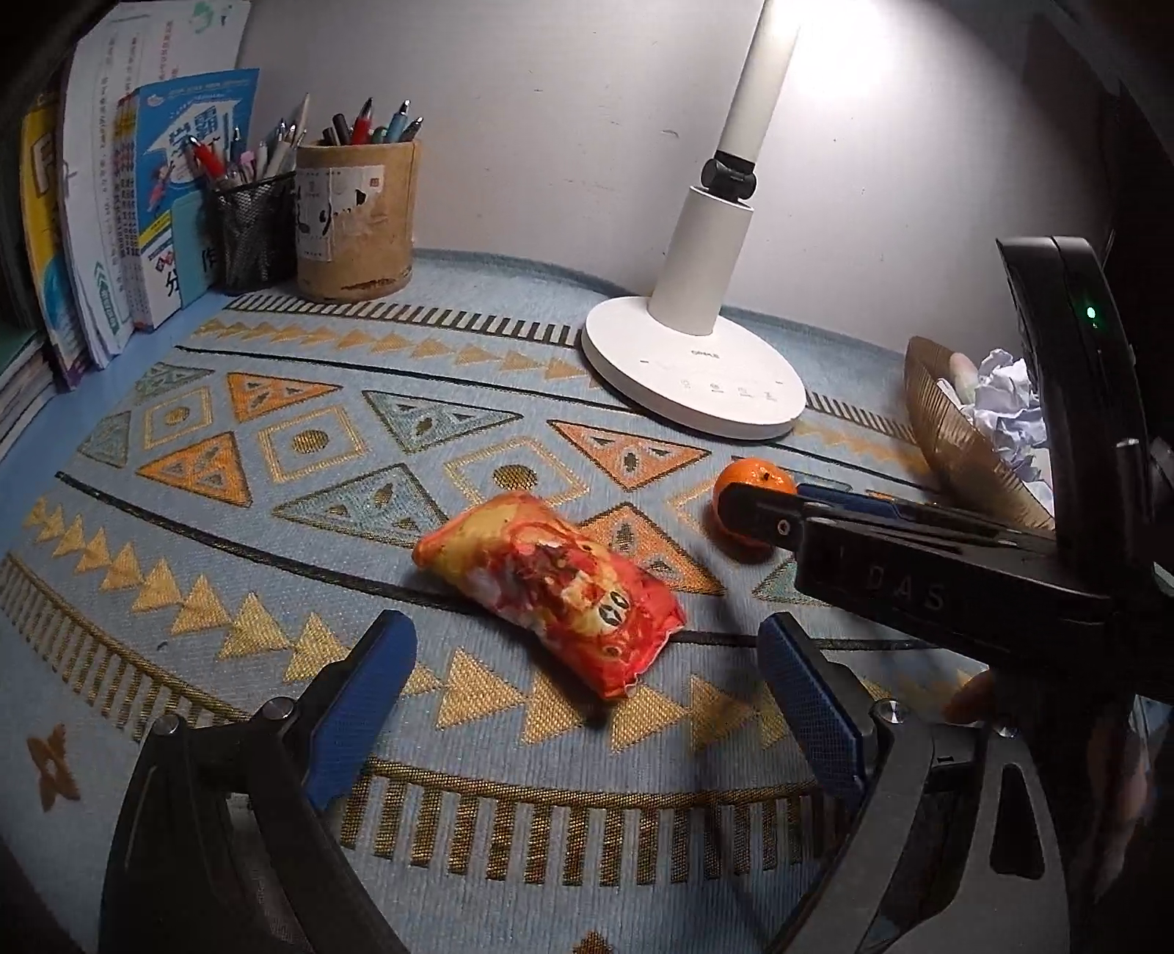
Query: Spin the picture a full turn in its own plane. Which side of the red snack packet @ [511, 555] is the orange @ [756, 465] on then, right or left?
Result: right
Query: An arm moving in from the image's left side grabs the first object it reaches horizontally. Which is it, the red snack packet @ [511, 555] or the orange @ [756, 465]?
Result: the red snack packet
